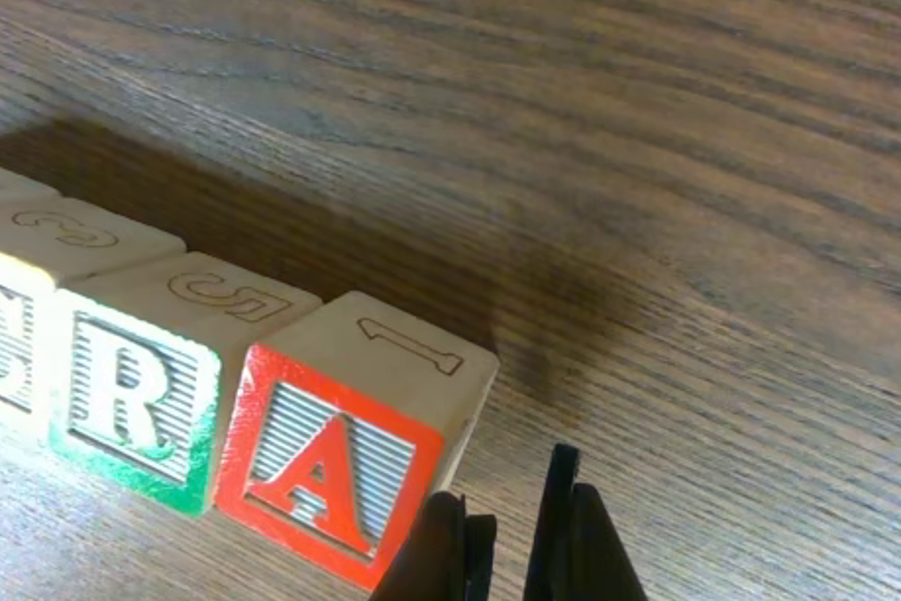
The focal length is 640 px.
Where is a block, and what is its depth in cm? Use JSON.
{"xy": [364, 387], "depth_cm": 8.9}
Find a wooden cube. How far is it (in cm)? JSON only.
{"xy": [158, 325], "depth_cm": 9.2}
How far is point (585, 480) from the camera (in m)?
0.111
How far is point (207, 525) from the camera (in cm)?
14.0
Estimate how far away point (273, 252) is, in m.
0.117
